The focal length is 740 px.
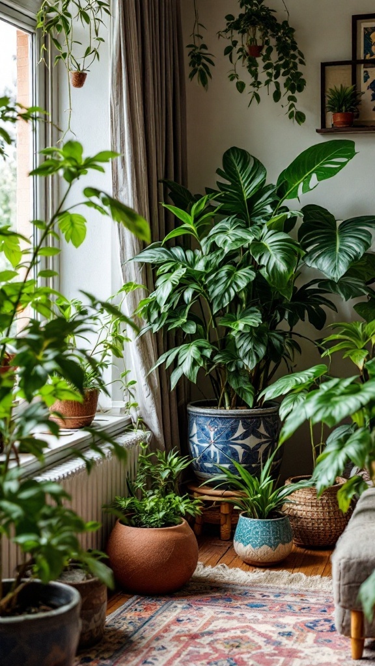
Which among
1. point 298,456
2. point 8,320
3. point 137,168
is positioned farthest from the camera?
point 298,456

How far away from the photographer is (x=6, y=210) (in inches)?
111

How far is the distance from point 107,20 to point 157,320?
49.7 inches

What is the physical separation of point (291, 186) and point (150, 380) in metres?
1.04

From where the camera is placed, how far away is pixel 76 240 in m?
1.85

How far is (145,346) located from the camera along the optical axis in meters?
3.17

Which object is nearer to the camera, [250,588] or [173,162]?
[250,588]

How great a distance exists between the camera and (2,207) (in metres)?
2.79

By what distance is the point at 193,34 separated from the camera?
12.3ft

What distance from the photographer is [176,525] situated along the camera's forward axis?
8.85ft

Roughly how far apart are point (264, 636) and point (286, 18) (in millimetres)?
2848

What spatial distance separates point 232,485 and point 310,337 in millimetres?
914

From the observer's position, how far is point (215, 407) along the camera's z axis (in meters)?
3.32

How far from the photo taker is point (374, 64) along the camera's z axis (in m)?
3.54

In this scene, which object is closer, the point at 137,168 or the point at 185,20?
the point at 137,168

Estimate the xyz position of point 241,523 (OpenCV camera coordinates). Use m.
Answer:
(0.21, 0.75, 2.93)

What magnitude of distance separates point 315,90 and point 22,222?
1.65 metres

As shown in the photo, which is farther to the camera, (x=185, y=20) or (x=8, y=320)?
(x=185, y=20)

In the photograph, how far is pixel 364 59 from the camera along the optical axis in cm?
355

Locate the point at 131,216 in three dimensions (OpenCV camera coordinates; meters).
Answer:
(-0.12, -0.24, 1.55)

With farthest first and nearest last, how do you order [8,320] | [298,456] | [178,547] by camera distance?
[298,456]
[178,547]
[8,320]

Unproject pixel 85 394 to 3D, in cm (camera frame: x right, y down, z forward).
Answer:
(-38, 23, 279)

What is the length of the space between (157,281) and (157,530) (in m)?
1.00
